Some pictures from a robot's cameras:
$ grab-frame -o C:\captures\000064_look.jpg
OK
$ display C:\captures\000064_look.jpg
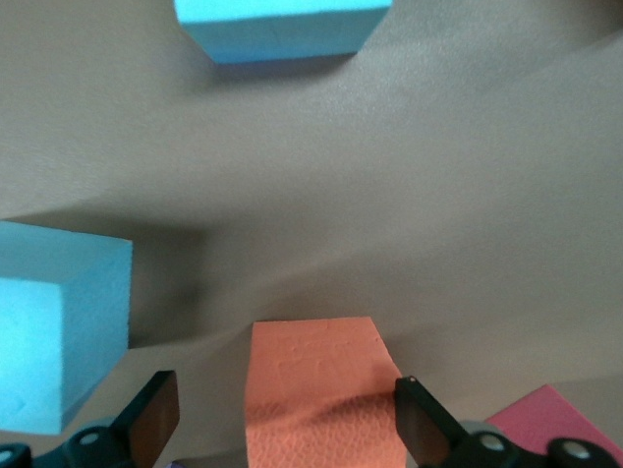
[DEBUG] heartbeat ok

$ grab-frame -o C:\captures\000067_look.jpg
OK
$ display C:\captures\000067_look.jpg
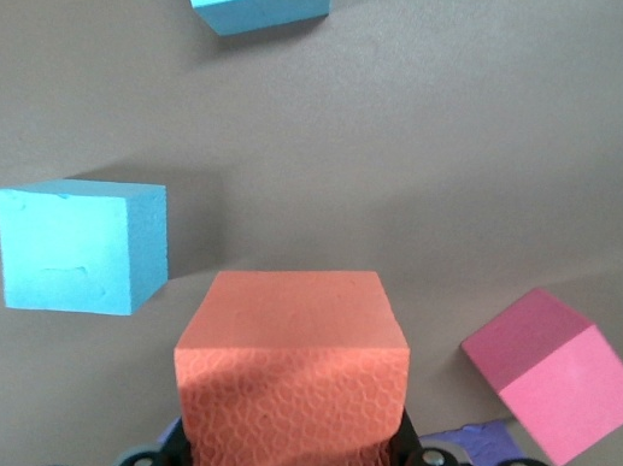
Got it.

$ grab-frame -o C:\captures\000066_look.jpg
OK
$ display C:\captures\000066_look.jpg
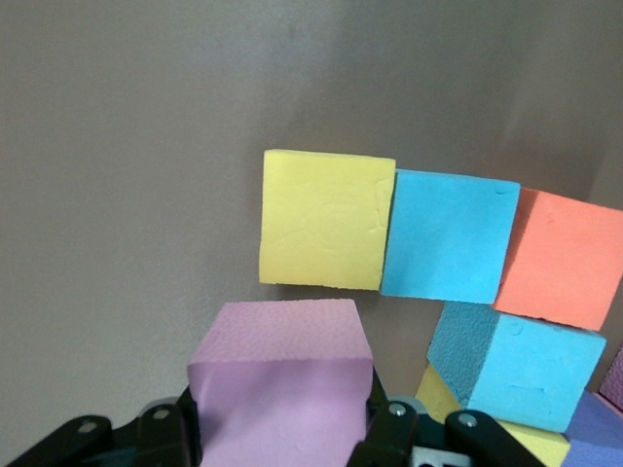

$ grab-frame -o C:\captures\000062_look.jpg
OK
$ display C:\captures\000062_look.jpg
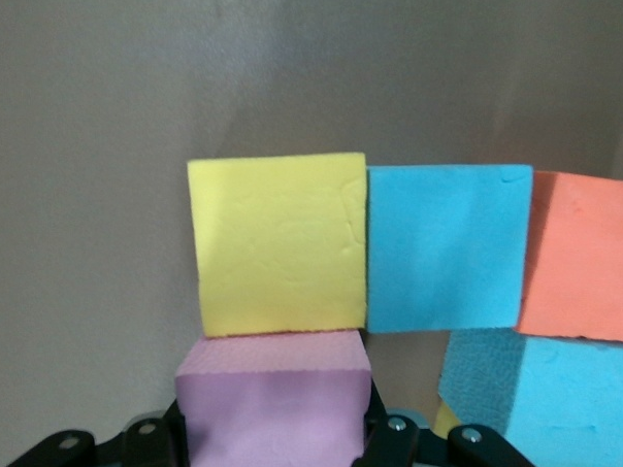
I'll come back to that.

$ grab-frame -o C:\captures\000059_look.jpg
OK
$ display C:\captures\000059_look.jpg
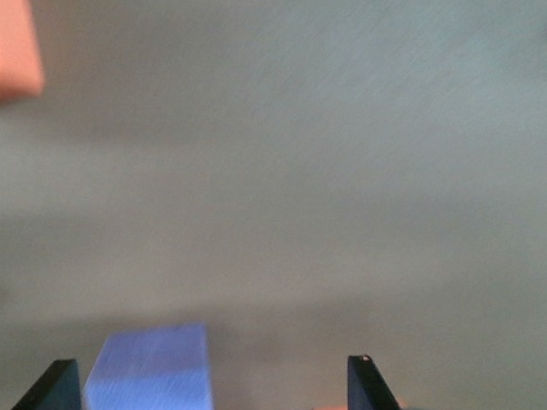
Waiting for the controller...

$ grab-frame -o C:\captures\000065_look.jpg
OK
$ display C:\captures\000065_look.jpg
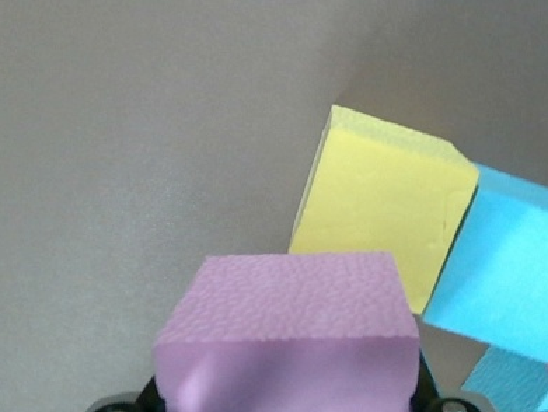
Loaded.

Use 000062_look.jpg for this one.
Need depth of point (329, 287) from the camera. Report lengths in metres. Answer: 0.138m
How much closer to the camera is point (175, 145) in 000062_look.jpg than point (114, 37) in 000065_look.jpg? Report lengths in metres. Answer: 0.071m
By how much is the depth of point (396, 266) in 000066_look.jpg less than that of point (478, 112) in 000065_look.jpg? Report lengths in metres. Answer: 0.070m
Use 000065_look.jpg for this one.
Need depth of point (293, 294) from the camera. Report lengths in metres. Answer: 0.136m
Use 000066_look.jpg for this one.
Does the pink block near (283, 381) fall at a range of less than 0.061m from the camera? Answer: no
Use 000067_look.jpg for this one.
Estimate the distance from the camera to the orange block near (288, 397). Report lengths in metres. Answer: 0.119m
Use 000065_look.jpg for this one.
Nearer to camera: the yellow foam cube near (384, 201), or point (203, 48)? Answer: the yellow foam cube near (384, 201)
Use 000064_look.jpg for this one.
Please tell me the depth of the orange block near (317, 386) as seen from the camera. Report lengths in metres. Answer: 0.139m
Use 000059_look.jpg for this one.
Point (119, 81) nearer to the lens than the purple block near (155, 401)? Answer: no
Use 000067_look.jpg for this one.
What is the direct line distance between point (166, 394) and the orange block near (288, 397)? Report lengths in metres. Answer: 0.211m
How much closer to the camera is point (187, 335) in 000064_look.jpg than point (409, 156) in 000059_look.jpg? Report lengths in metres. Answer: 0.098m
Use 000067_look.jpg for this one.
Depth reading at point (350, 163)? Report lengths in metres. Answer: 0.268m
